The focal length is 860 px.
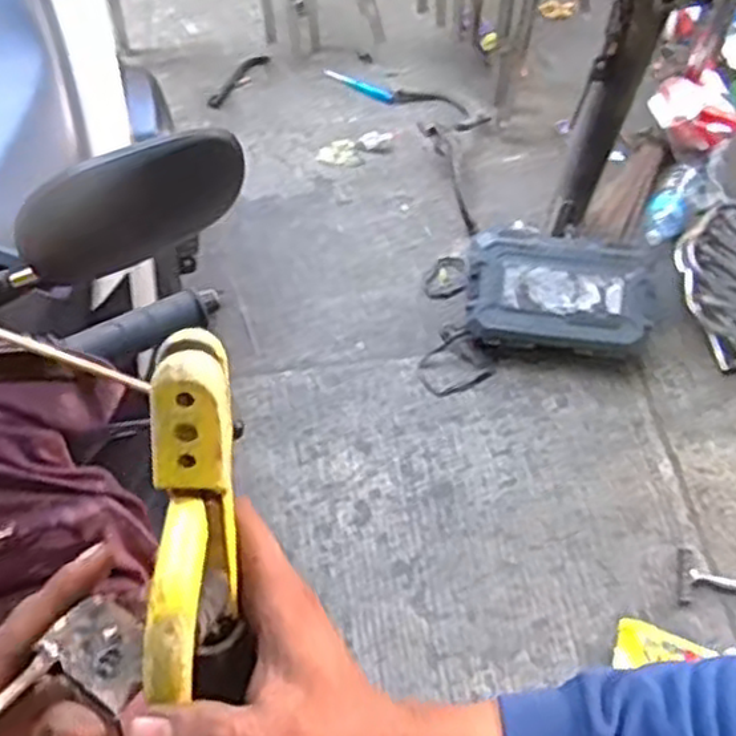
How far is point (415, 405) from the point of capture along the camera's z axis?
1.764 m

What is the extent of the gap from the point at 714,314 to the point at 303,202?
0.941 meters

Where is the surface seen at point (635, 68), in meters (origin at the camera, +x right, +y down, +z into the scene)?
(0.459, -0.513, 1.411)

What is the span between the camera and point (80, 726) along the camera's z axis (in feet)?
1.073

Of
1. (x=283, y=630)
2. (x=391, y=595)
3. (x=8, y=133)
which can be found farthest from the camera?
(x=391, y=595)

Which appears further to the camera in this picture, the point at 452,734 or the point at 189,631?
the point at 452,734

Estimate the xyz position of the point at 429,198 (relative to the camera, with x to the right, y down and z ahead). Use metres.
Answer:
(0.142, -0.390, 1.943)

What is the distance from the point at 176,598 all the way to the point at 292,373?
146.5 centimetres

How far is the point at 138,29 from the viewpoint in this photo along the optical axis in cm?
219.5

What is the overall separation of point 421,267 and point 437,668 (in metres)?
0.820

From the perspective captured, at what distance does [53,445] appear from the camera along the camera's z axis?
0.622 metres

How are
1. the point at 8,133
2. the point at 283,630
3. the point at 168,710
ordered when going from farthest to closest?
1. the point at 8,133
2. the point at 283,630
3. the point at 168,710

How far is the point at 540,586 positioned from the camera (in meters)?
1.615

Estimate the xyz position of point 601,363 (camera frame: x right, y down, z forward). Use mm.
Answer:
(491, -13, 1810)

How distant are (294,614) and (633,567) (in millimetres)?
1370

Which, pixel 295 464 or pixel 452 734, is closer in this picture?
pixel 452 734

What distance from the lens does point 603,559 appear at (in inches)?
64.48

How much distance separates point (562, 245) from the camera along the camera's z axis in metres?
1.708

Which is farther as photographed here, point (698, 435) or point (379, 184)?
point (379, 184)

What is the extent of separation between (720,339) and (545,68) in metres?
0.902

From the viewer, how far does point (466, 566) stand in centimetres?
162.8

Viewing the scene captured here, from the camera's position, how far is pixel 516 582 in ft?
5.294

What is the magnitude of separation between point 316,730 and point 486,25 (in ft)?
6.351
